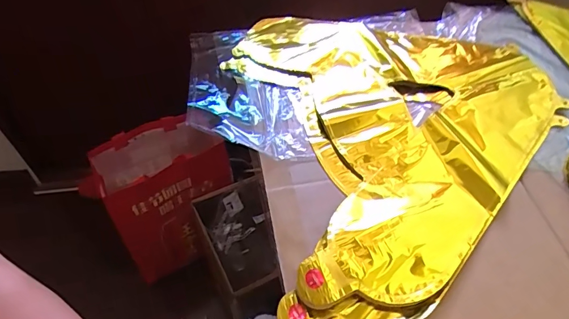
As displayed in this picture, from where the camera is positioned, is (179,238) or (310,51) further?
(179,238)

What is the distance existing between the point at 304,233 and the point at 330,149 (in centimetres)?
10.3

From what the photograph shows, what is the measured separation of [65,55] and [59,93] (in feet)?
0.73

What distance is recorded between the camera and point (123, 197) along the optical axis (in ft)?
2.82

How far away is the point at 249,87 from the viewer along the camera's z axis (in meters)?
0.50

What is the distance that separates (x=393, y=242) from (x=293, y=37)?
1.099 feet

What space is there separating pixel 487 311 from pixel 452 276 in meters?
0.04

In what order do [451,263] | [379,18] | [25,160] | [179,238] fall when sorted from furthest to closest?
[25,160], [179,238], [379,18], [451,263]

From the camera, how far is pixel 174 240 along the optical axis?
3.406 feet

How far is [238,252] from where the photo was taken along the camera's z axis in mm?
871

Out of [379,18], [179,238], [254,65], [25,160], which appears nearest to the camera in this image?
[254,65]

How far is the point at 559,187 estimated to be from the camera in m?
0.41

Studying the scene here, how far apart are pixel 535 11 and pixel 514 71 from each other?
0.17 metres

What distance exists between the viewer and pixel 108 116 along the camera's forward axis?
100.8 cm

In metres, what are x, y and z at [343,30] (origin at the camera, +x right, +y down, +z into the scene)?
(0.080, -0.175, 0.552)

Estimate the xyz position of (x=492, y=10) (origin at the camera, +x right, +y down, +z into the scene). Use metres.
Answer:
(0.316, -0.227, 0.620)

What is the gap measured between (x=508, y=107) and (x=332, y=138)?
0.22 m

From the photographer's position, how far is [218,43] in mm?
575

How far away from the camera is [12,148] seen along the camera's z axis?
124.4 cm

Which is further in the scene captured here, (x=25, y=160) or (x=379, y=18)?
(x=25, y=160)

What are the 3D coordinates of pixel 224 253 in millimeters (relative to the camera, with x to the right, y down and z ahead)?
(-126, 197, 853)

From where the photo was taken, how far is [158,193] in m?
0.89

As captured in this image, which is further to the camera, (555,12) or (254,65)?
(555,12)
